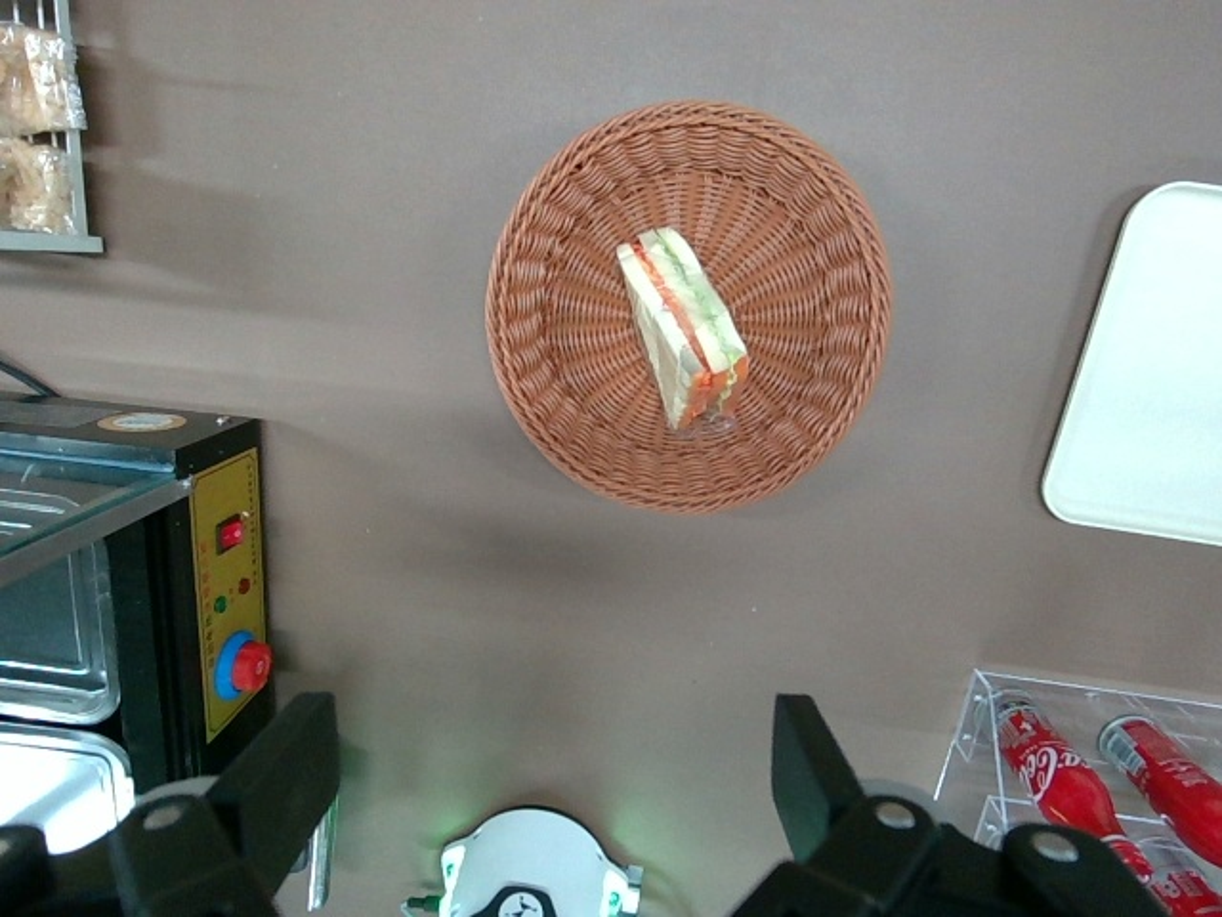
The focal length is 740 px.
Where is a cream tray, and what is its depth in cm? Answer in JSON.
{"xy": [1156, 384], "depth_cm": 57.0}
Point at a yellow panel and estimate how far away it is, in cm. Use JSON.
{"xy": [220, 591], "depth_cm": 58.8}
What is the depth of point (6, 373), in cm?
63.4
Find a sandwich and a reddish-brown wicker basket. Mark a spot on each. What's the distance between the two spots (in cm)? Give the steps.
Sandwich: at (678, 329), depth ≈ 48.6 cm
Reddish-brown wicker basket: at (575, 384), depth ≈ 59.4 cm
Difference in the image plane ≈ 7.7 cm
Depth difference = 59.4 − 48.6 = 10.8 cm
Total distance = √(difference in the image plane² + depth difference²) = √(7.7² + 10.8²) = 13.3 cm
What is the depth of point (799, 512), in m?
0.622
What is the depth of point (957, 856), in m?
0.102
